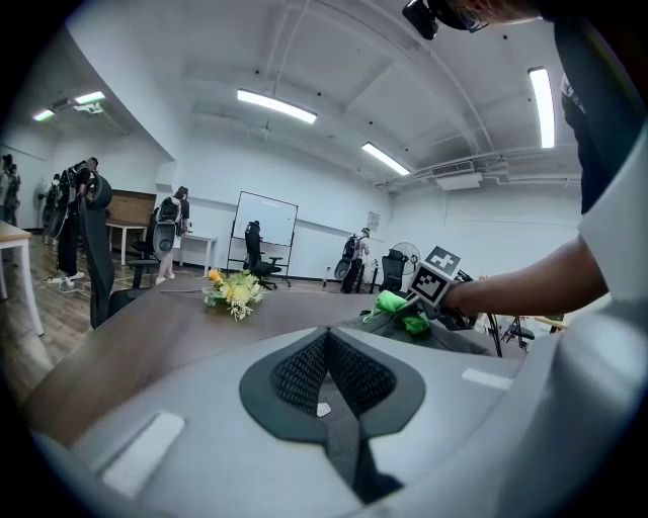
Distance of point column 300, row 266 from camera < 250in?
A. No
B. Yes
B. Yes

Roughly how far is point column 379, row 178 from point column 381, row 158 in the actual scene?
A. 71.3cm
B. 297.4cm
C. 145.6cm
C. 145.6cm

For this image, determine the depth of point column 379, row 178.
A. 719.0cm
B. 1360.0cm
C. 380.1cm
C. 380.1cm

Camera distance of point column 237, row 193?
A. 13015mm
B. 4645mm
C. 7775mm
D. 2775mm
D. 2775mm

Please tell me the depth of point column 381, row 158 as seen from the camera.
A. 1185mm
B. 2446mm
B. 2446mm

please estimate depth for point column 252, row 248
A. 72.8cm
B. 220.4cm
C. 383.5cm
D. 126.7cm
B. 220.4cm

